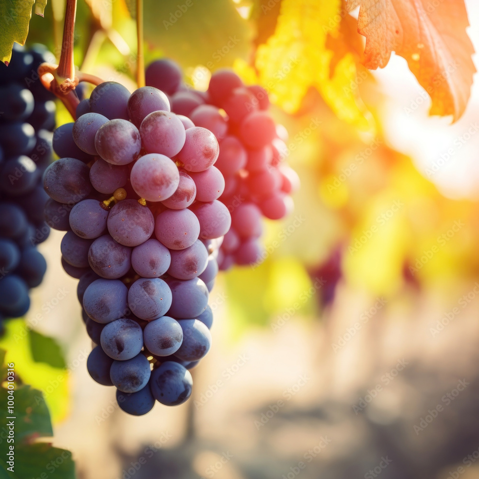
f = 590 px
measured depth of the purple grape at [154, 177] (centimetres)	21.7
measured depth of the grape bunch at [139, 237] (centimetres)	23.1
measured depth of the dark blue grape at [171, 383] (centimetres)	24.7
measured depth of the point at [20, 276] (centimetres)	33.4
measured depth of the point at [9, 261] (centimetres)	32.0
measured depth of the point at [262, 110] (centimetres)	31.5
